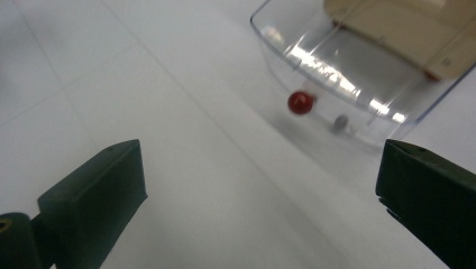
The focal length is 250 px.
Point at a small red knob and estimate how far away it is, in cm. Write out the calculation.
Position in the image: (301, 101)
Endpoints: (289, 98), (311, 107)
Size in the image = sqrt((311 - 289)^2 + (107 - 98)^2) = 24 px
True size: about 1.6 cm
Depth = focal length * true size / size in the image = 250 * 1.6 / 24 = 16.7 cm
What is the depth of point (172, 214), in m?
0.174
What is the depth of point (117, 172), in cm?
7.4
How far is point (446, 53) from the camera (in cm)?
18.7
